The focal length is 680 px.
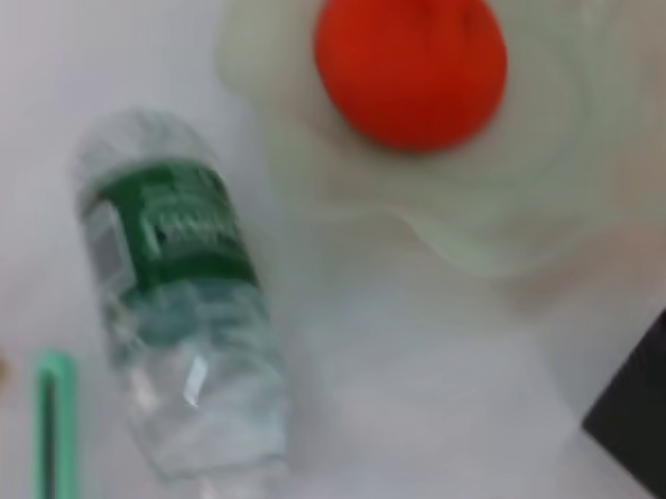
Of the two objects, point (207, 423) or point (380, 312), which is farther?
point (380, 312)

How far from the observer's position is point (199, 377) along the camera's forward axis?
0.236 metres

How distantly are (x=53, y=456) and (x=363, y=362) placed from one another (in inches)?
5.38

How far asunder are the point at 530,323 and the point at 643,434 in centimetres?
7.8

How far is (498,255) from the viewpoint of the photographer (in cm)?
29.7

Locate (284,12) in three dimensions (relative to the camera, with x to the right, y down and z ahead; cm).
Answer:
(-2.5, -12.0, 34.7)

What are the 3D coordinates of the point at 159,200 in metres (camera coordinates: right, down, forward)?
(-0.067, -0.019, 0.267)

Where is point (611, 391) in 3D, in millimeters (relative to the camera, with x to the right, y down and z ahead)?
(86, 44, 209)

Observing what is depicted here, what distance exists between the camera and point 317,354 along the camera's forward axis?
293 mm

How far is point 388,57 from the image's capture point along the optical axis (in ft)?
0.943

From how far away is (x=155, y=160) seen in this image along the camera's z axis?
0.278 meters

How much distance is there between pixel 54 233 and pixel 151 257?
115 millimetres

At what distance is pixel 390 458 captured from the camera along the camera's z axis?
26.9cm

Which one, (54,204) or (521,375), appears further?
(54,204)

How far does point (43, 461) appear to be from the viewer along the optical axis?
293 millimetres

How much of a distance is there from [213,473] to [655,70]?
10.28 inches

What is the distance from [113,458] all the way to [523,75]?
25.6 centimetres

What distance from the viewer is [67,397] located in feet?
0.990

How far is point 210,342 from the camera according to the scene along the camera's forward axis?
241 millimetres

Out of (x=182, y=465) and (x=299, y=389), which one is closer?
(x=182, y=465)

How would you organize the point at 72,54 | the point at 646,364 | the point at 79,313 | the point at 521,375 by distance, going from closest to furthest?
the point at 646,364, the point at 521,375, the point at 79,313, the point at 72,54

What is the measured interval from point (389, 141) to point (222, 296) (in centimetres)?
10.9

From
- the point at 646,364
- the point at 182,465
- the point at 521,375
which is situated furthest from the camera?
the point at 521,375
